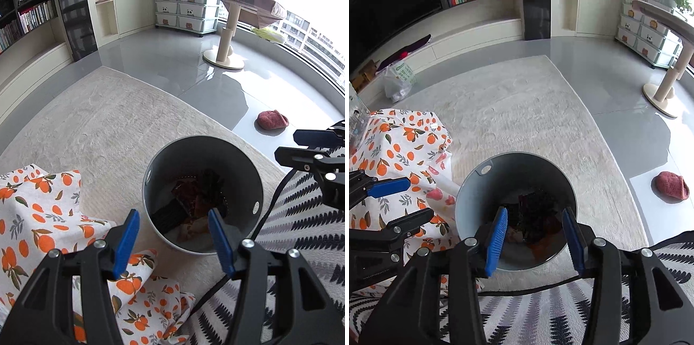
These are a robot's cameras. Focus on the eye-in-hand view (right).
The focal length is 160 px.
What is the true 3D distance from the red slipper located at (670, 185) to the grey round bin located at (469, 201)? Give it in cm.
73.9 centimeters

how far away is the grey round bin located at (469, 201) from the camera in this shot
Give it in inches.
13.1 inches

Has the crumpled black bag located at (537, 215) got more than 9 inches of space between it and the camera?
yep

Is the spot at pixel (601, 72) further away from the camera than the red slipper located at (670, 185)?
yep

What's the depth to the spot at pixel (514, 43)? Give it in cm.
119.1 centimeters

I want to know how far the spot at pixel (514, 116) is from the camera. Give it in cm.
72.8 centimeters

